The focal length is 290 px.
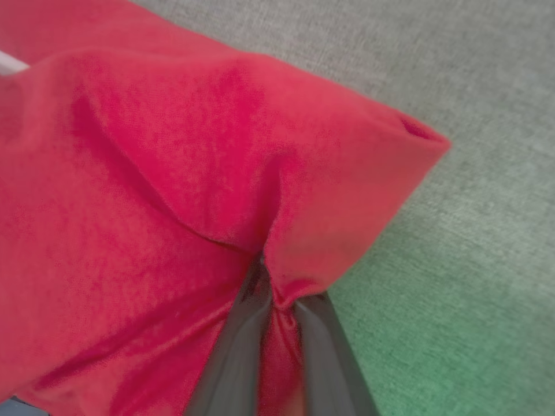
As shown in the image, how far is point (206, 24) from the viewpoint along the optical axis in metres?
0.100

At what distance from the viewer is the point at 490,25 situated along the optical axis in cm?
8.3

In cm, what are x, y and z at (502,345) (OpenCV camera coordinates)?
(6.7, 4.1, 8.4)

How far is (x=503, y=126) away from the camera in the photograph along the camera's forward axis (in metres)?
0.082

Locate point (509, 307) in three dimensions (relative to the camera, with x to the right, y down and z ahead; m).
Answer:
(0.068, 0.030, 0.083)

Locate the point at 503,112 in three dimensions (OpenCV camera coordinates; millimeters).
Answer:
(67, -28, 82)

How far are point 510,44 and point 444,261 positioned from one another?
0.068 metres

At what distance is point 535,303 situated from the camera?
0.081 m

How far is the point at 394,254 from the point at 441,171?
1.13 inches

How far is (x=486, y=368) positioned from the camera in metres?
0.085

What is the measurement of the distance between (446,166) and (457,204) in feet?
0.039

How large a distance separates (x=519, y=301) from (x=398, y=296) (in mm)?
34

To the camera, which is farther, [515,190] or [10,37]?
[10,37]

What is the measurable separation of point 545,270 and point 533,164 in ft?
0.101

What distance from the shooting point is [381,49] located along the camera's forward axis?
0.089m

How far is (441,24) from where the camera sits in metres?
0.086

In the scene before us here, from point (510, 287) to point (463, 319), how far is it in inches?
0.65

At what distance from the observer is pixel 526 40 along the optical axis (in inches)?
3.21

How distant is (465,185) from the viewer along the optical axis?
0.084 meters
